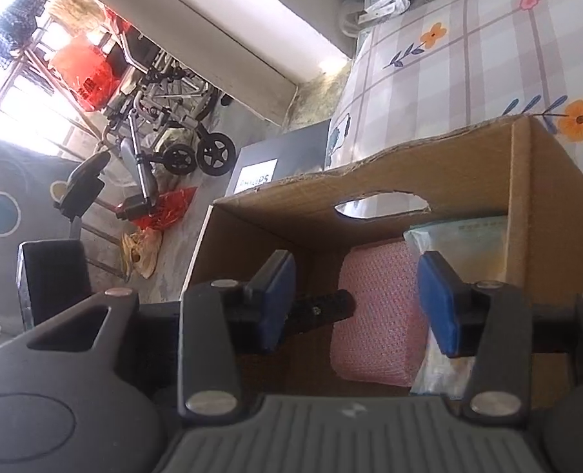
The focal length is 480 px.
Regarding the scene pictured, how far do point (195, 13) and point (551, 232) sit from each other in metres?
1.852

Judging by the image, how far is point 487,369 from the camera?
6.7 cm

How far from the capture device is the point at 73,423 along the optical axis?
56mm

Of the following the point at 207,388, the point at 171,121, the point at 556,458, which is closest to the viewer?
the point at 556,458

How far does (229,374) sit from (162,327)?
0.027 metres

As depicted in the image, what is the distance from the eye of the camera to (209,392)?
66 mm

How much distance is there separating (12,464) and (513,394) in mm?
66

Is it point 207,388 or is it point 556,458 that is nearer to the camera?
point 556,458

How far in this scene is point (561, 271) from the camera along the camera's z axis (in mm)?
196

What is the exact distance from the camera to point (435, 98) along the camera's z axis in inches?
16.49

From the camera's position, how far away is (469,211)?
28.4 centimetres

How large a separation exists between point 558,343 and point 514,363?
1.03 inches

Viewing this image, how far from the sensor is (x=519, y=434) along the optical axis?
0.053m

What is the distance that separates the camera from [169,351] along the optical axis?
0.301ft

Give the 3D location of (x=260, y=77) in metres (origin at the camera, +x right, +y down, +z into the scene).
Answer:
(-0.137, -0.658, 1.935)

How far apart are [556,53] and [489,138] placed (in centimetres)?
18.1

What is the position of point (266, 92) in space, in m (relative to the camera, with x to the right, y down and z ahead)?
(-0.111, -0.598, 1.959)

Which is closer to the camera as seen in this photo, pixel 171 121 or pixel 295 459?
pixel 295 459

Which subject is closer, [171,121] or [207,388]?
[207,388]

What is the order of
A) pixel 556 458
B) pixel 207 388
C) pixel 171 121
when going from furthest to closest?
1. pixel 171 121
2. pixel 207 388
3. pixel 556 458

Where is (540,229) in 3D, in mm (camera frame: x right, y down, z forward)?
(105, -1, 187)

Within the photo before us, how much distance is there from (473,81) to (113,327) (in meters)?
0.392

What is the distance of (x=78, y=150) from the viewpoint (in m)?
2.979
